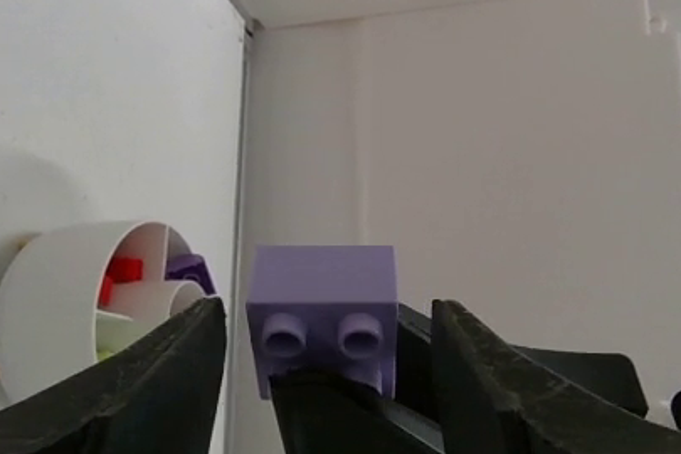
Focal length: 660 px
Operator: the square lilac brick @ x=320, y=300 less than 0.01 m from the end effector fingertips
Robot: no
